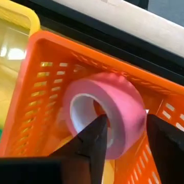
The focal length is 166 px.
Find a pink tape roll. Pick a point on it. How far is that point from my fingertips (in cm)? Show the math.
Where the fingertips would meet: pixel (129, 120), depth: about 10.9 cm
Pink tape roll: pixel (108, 113), depth: about 10.8 cm
Ahead = object depth - fingertip depth = 10.8 - 10.9 = -0.1 cm
Right of the fingertips: about -1.4 cm
Down from the fingertips: about -0.5 cm
Distance = sqrt(ahead^2 + right^2 + down^2) = sqrt((-0.1)^2 + (-1.4)^2 + (-0.5)^2) = 1.5 cm
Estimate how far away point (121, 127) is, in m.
0.105
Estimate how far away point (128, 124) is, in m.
0.105
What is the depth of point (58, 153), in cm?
6.0
